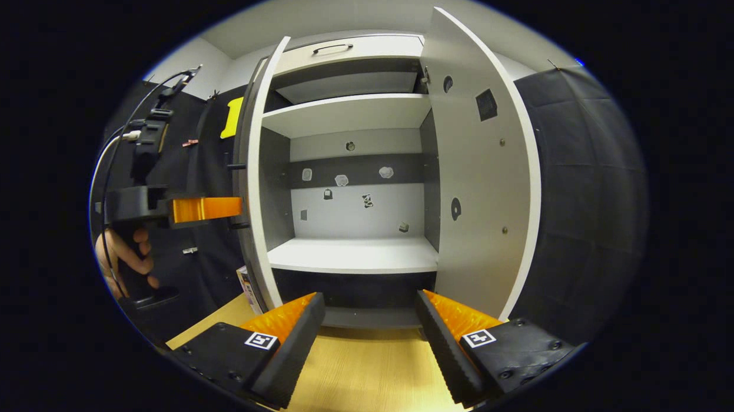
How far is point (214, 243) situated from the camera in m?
0.876

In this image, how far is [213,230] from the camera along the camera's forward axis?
87.8cm

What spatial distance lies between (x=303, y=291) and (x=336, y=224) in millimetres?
331

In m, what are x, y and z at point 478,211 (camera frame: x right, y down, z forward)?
(0.151, 0.007, 0.224)

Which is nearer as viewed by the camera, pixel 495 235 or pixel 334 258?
pixel 495 235

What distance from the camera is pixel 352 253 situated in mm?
539

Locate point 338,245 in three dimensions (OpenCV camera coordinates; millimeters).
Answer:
(-99, 153, 627)

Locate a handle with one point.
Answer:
(332, 46)

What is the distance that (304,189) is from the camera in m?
0.723

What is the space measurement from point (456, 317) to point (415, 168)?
0.642 m

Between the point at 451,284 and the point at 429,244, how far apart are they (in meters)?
0.272

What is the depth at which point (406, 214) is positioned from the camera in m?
0.696

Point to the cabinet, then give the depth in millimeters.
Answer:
(351, 170), 699 millimeters

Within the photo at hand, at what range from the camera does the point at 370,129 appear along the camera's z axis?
675 mm

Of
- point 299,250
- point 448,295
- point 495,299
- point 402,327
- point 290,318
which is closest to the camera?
point 290,318

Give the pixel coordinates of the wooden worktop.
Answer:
(362, 371)

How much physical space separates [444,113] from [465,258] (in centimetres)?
30.6

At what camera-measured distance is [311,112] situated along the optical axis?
47.8 centimetres

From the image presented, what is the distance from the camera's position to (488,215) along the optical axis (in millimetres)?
196

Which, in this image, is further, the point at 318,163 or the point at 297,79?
the point at 318,163
